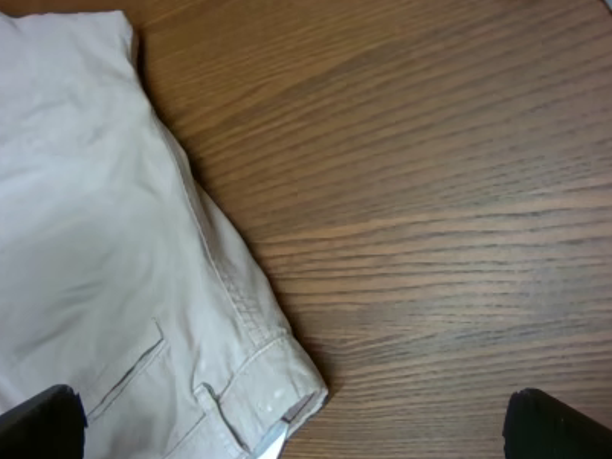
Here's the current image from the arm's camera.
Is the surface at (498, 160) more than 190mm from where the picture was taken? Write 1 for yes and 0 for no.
1
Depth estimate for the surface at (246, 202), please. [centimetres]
The depth is 36.3cm.
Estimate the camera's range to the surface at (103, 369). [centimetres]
Close to 38.8cm.
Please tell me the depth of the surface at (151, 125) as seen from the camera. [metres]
Somewhere near 0.388m.
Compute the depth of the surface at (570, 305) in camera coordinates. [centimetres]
It's roughly 26.6cm from the lens.
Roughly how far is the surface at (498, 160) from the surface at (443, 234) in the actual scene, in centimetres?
~5.3cm
